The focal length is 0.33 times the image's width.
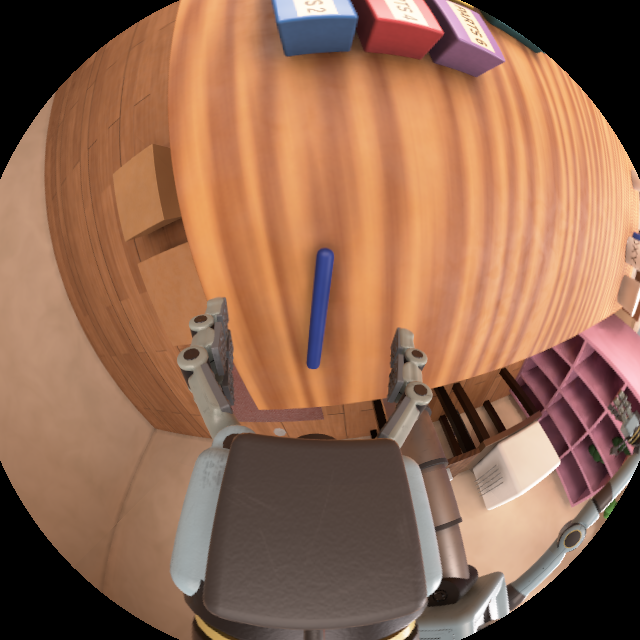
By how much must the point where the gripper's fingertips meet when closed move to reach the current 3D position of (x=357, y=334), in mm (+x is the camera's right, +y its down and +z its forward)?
(42, 6, 57)

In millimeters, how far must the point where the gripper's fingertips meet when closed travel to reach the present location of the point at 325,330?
55

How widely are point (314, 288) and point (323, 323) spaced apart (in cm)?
3.3

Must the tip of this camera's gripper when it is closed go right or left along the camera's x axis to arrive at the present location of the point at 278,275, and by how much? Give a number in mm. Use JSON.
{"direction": "left", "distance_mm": 30}

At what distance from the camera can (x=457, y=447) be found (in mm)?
1290

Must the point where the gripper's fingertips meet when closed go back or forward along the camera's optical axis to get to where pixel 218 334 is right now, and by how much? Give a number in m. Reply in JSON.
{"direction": "back", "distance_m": 0.050}

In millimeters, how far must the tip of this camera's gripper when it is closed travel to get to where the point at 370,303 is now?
69

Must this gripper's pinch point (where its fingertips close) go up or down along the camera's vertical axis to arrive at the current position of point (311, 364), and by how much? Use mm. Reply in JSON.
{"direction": "down", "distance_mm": 35}

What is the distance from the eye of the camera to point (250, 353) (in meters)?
0.214

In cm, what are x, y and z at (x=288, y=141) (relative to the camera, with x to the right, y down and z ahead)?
(-2.4, -13.3, 11.7)

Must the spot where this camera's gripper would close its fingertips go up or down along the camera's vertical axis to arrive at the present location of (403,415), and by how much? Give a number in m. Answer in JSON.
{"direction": "down", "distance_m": 0.033}

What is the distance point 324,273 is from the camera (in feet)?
0.516

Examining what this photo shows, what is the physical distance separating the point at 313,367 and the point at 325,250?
113mm

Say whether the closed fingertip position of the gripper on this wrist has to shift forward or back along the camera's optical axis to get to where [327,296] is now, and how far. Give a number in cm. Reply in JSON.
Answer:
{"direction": "forward", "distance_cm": 2.4}

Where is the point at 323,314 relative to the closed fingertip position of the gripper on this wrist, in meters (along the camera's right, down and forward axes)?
(0.008, -0.013, 0.030)

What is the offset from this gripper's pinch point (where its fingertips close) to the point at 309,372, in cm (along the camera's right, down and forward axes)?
(-0.6, 5.0, 8.1)

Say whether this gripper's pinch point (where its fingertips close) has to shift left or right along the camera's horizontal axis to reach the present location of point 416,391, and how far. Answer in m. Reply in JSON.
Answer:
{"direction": "right", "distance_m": 0.052}

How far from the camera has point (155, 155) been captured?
0.493 metres

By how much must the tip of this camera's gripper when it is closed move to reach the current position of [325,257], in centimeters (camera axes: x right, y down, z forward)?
(0.9, -5.4, 0.5)
